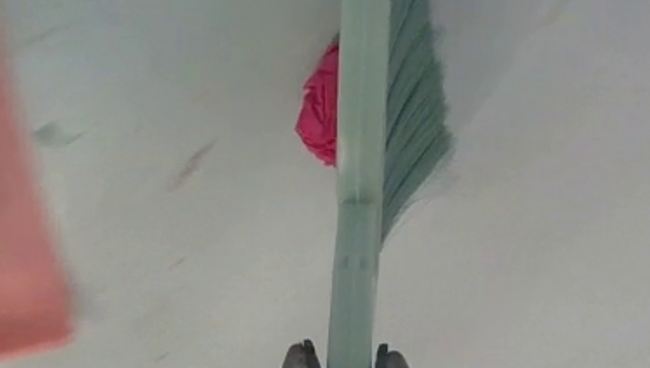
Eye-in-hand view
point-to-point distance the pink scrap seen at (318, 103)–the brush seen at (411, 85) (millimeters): 32
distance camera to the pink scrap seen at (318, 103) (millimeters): 262
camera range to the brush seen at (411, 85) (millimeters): 262
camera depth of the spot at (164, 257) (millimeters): 283
